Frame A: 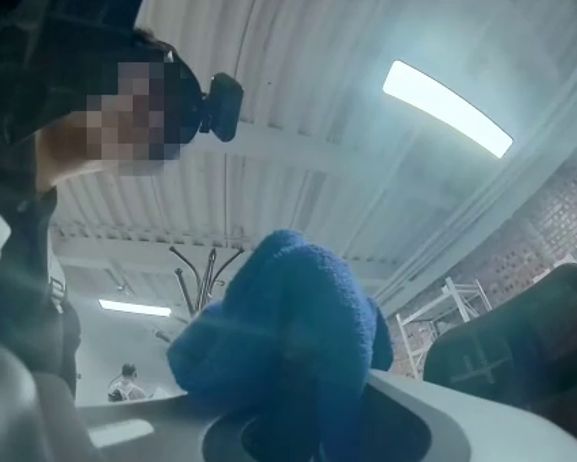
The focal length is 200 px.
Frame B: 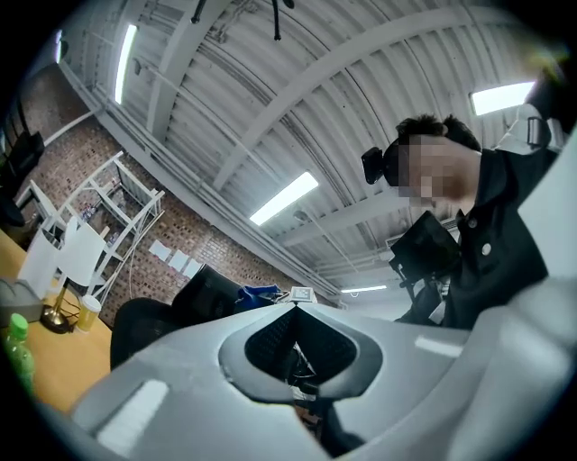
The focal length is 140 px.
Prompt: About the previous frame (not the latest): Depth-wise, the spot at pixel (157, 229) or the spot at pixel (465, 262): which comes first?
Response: the spot at pixel (465, 262)

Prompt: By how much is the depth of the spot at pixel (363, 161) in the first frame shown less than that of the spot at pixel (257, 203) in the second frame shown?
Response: 0.78 metres

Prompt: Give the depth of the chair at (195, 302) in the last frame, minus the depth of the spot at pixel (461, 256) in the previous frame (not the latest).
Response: -1.76 metres

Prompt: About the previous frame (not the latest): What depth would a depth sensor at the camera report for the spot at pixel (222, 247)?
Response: about 2.79 metres

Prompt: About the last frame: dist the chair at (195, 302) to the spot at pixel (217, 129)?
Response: about 2.28 metres

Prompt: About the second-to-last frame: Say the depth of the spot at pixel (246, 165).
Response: about 1.97 metres

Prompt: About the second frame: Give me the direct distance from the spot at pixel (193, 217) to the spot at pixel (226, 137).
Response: about 1.46 metres

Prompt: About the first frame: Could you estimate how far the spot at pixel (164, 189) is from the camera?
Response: about 2.09 metres

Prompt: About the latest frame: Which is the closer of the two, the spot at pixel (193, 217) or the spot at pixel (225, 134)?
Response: the spot at pixel (225, 134)

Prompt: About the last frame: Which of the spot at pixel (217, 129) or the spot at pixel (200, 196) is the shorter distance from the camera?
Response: the spot at pixel (217, 129)

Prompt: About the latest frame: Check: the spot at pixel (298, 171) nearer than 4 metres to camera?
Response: yep

